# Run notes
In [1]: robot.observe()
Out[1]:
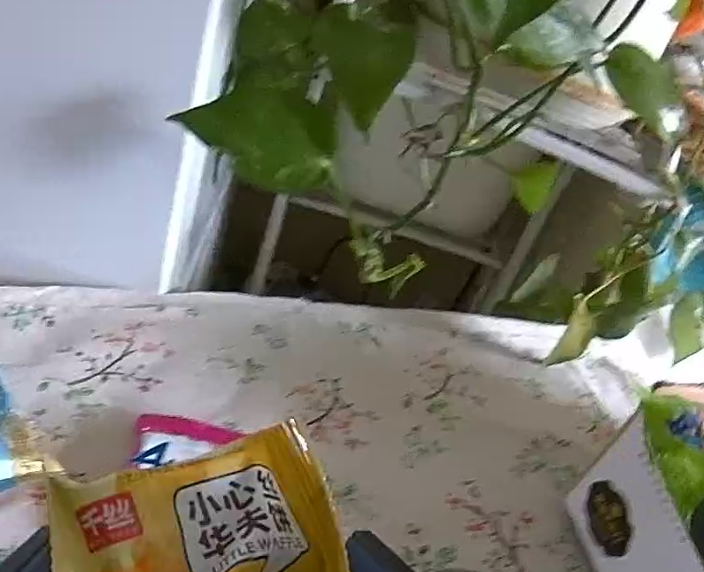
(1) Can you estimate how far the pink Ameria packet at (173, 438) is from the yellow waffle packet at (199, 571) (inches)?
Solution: 6.0
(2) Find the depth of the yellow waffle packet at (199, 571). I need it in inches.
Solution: 4.9
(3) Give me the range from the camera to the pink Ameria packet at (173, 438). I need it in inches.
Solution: 10.6
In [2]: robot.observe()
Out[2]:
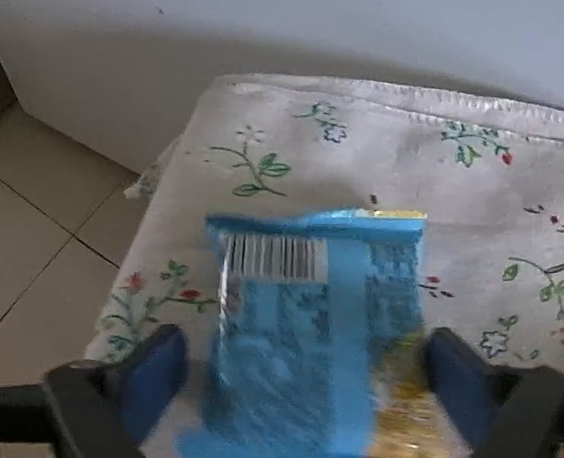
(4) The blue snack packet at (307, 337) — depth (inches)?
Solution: 5.5
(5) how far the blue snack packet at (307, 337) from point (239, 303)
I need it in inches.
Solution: 0.8
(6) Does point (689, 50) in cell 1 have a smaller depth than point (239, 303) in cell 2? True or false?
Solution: false
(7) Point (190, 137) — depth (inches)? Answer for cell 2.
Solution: 8.1
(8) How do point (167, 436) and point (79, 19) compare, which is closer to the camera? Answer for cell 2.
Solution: point (167, 436)
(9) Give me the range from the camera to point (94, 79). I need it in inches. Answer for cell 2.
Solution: 16.1
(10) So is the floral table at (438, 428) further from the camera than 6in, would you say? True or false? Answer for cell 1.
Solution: true
